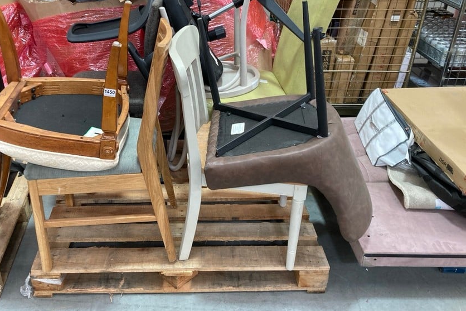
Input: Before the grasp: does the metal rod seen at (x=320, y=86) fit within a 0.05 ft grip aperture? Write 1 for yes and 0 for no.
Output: 0
